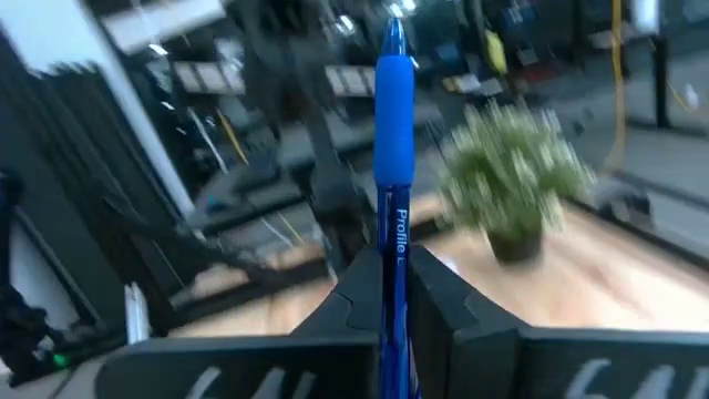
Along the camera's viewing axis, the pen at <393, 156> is ninety-six millimetres out.
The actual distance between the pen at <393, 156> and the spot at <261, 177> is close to one thousand nineteen millimetres.
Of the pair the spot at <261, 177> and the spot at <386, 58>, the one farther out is the spot at <261, 177>.
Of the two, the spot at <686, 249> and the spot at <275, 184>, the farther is the spot at <275, 184>.
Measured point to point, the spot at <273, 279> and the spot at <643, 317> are five hundred sixteen millimetres apart.
